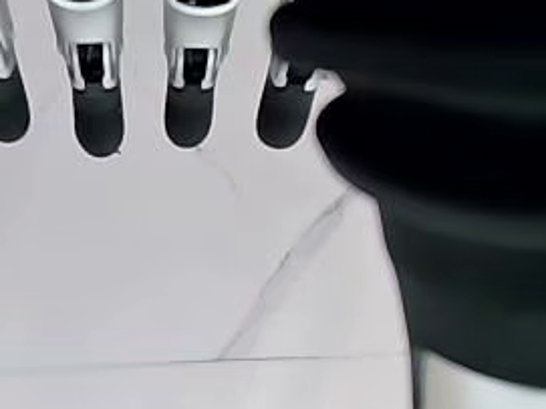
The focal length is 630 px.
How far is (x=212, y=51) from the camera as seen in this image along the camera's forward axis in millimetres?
140

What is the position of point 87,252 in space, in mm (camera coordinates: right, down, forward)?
(-167, 43, 549)

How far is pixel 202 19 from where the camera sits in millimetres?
128

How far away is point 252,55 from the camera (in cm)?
61.6

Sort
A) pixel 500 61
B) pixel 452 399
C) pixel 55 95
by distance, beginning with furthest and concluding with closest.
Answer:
pixel 55 95 > pixel 452 399 > pixel 500 61

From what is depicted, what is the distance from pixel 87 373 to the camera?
57.4cm

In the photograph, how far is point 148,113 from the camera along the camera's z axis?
0.559 m

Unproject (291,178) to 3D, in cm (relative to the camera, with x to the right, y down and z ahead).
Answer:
(1.8, -2.7, 68.7)

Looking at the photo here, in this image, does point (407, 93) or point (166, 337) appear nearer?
point (407, 93)

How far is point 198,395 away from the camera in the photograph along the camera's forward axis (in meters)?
0.671

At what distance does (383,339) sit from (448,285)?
823 mm

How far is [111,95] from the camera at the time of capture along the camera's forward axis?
154 millimetres

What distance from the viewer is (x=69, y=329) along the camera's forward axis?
0.552 m

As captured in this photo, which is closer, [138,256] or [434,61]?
[434,61]

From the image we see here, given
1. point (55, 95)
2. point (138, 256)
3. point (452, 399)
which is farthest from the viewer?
point (138, 256)

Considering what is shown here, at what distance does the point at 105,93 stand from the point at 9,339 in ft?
1.426

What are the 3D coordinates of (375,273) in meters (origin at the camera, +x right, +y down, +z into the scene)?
(0.128, 0.089, 0.813)

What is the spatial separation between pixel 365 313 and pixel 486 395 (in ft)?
2.513

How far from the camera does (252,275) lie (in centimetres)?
68.2

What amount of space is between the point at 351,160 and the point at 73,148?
490mm

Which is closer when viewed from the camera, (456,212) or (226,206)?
(456,212)

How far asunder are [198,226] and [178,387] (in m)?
0.178

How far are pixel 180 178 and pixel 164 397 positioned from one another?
236 millimetres
